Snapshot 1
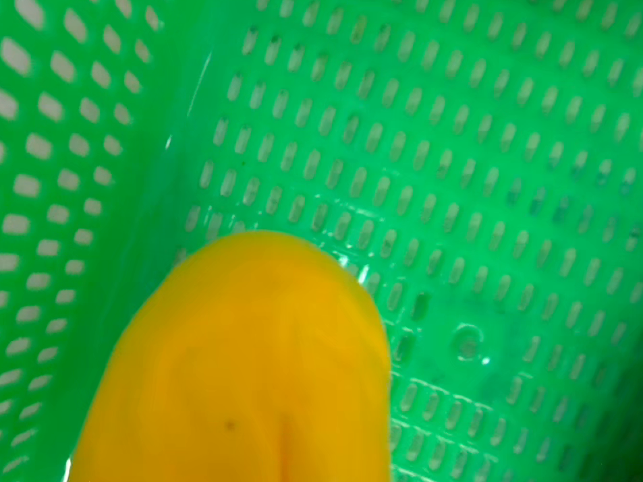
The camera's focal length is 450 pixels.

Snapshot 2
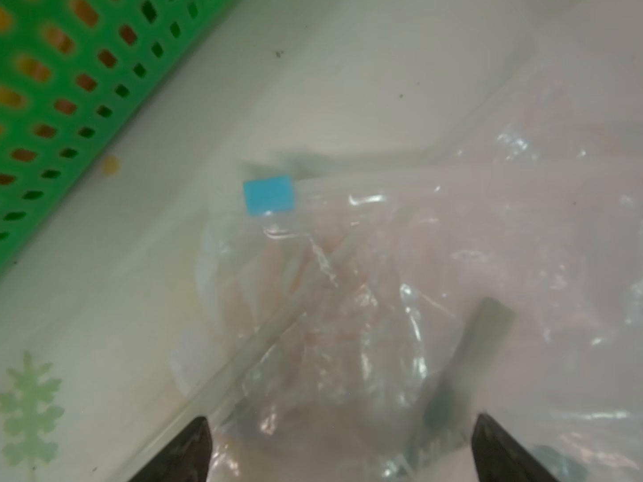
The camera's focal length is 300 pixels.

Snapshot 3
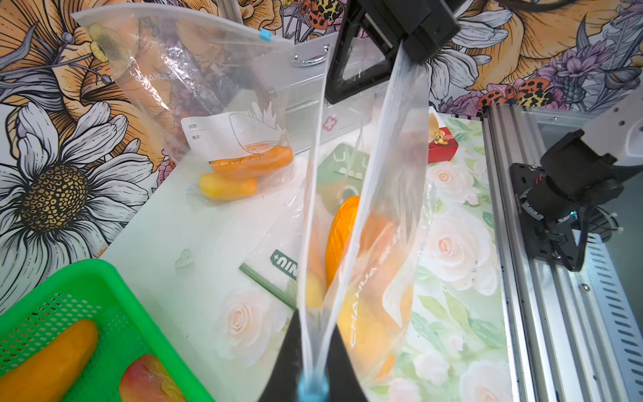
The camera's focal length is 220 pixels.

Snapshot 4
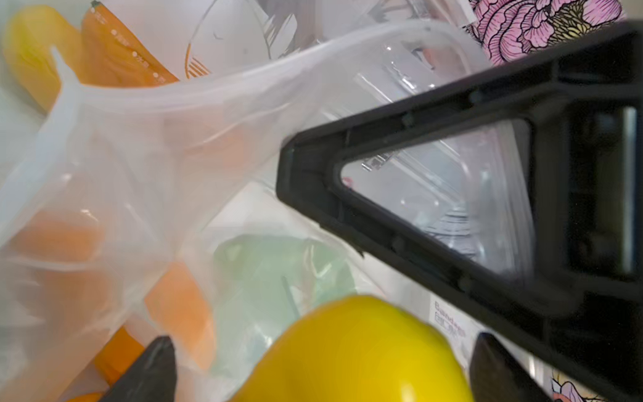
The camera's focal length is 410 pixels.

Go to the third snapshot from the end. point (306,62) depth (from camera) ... 0.113 meters.
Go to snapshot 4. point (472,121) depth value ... 0.092 meters.
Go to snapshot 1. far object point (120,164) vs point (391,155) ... Point (391,155).
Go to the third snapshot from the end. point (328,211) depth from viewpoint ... 0.108 meters.
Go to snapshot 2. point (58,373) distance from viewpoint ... 0.108 meters.
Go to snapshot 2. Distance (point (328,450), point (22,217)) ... 0.119 meters.
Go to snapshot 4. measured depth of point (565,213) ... 0.086 meters.
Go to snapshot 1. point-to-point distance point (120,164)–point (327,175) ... 0.057 meters.
